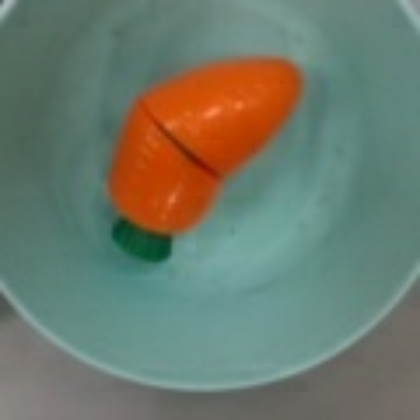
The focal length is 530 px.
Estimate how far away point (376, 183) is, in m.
0.172
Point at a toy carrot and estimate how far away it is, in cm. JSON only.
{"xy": [180, 145], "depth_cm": 14.8}
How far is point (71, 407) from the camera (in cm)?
21.8
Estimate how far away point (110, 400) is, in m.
0.219
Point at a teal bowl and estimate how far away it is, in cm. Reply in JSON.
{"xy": [309, 250], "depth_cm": 18.7}
